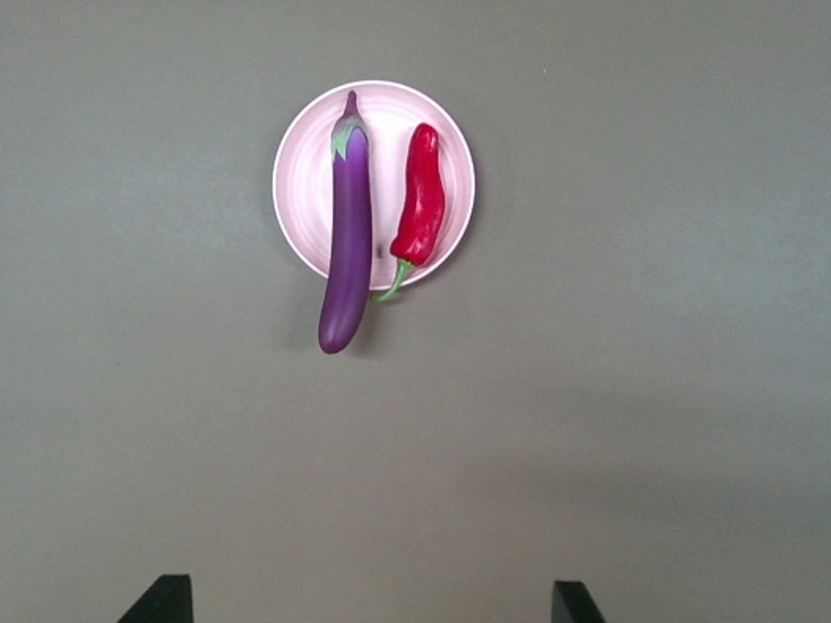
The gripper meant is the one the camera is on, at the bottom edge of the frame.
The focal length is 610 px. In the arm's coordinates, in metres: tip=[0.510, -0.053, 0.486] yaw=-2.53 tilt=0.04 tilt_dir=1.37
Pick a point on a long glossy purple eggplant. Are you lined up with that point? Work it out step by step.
Long glossy purple eggplant: at (346, 298)
Spot straight below the gripper: (417, 389)
Error right in the picture ≈ -0.063 m
Error up in the picture ≈ 0.095 m
Picture right, in the arm's axes = (cos(yaw), sin(yaw)) = (cos(-2.53), sin(-2.53)) = (-0.819, -0.574)
Picture up, in the arm's axes = (-sin(yaw), cos(yaw)) = (0.574, -0.819)
Move = error right * picture right + error up * picture up = -0.063 * (-0.819, -0.574) + 0.095 * (0.574, -0.819) = (0.106, -0.042) m
Target = tip + move = (0.510, -0.053) + (0.106, -0.042) = (0.616, -0.095) m
Length of the move = sqrt(0.106^2 + (-0.042)^2) = 0.114 m
Lined up (within 0.02 m)? 0.114 >= 0.02, so no
